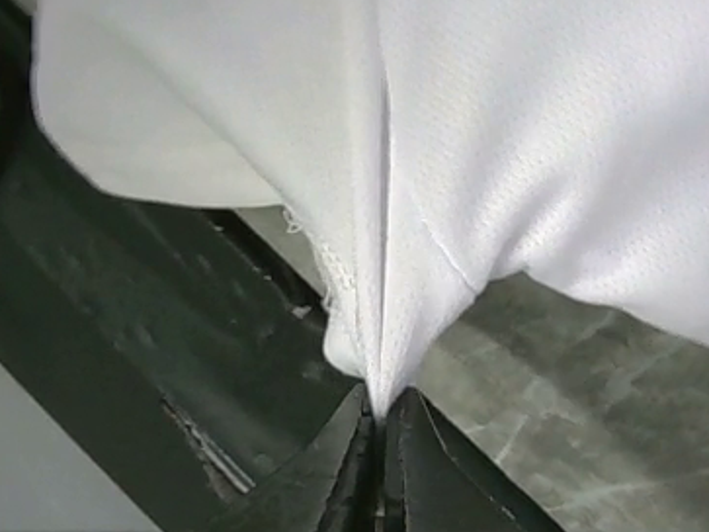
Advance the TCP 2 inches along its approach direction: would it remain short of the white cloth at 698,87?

No.

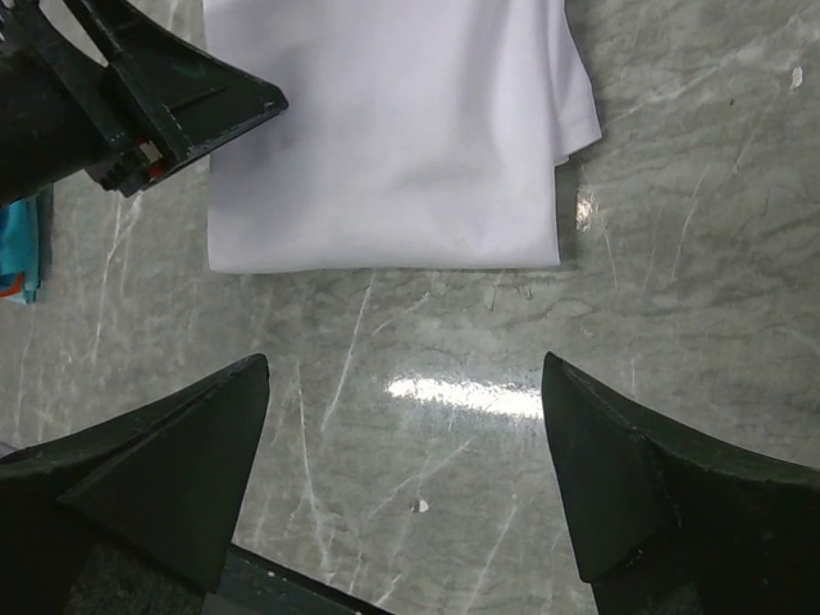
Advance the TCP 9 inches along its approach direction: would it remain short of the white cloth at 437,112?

No.

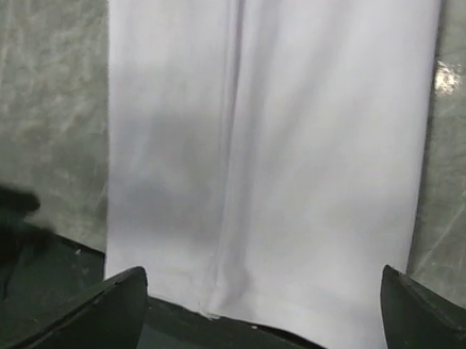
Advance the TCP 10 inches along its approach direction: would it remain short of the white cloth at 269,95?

No.

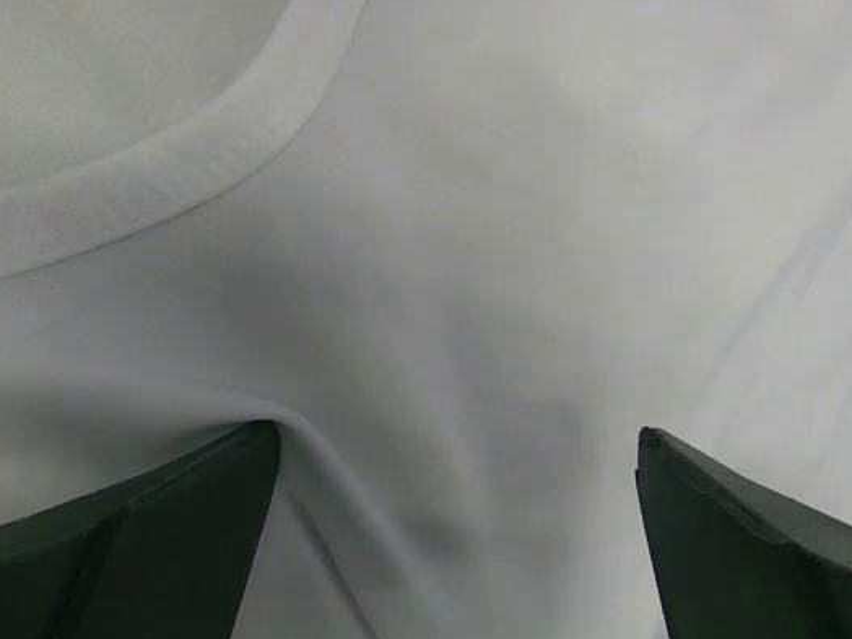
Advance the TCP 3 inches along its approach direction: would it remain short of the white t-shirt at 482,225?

No.

